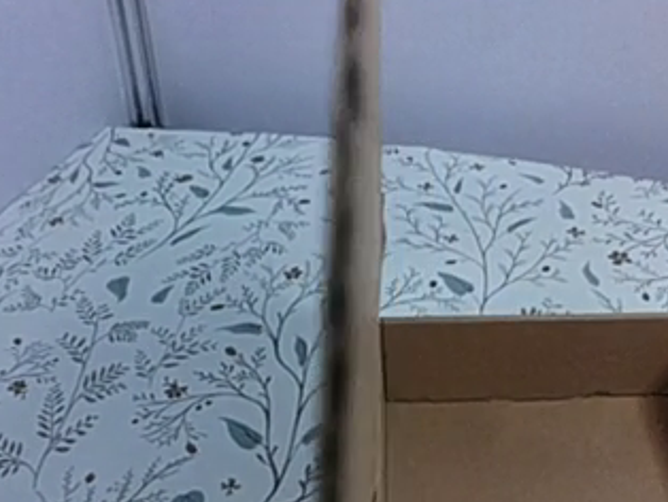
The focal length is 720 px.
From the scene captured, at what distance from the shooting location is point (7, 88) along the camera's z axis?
64.7 centimetres

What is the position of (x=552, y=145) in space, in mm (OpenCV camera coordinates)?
(224, -112, 726)

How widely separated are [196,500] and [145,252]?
25.9 cm

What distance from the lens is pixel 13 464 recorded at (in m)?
0.391

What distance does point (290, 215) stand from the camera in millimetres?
605

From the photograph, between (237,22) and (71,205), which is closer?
(71,205)

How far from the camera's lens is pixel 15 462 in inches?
15.48

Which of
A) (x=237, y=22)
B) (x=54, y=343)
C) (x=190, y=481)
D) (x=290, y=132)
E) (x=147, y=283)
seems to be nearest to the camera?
(x=190, y=481)

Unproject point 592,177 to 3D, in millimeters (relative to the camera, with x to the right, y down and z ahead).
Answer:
(239, -72, 644)

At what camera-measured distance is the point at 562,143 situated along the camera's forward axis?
721 mm

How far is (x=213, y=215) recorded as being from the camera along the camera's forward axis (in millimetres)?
616

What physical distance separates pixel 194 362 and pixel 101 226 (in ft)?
0.703

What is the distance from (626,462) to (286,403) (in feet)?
0.658

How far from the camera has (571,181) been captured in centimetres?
63.7

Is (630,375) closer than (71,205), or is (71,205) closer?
(630,375)

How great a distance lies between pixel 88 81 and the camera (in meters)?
0.768

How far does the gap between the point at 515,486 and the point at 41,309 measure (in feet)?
1.198

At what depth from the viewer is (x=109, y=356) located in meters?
0.469

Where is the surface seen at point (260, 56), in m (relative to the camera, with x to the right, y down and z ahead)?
(-0.082, -0.216, 0.785)

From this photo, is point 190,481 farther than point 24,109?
No

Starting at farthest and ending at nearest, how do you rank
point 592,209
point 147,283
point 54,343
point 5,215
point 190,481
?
point 5,215 → point 592,209 → point 147,283 → point 54,343 → point 190,481

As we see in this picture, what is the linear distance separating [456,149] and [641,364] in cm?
41.3

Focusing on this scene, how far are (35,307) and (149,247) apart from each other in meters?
0.107
